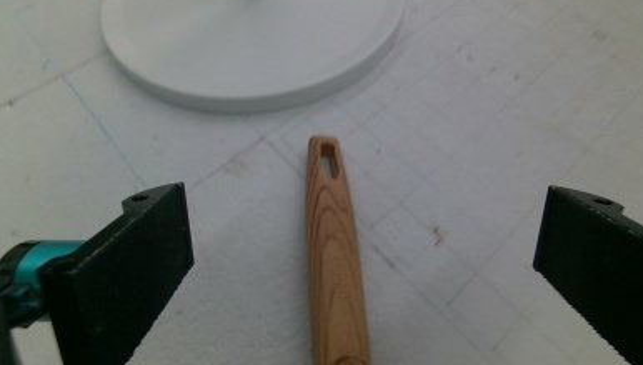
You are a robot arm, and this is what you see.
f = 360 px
Query: The handle near column 335, row 262 is how far from the spot at pixel column 613, row 219, in m? Just the number.
Result: 0.098
Query: How far does the camera sit from the handle near column 335, row 262, in m? Just the number.
Result: 0.148
Query: What's the distance from my viewpoint to the spot at pixel column 613, row 219, in m? Just the number.
Result: 0.068
Query: Which of the two, the spot at pixel column 588, row 327 or the spot at pixel column 194, row 17, is further from the camera?
Result: spot at pixel column 194, row 17
Query: I want to know how far the spot at pixel column 588, row 327 is from the spot at pixel column 548, row 42. Report lengths in m. Just the number.
Result: 0.178
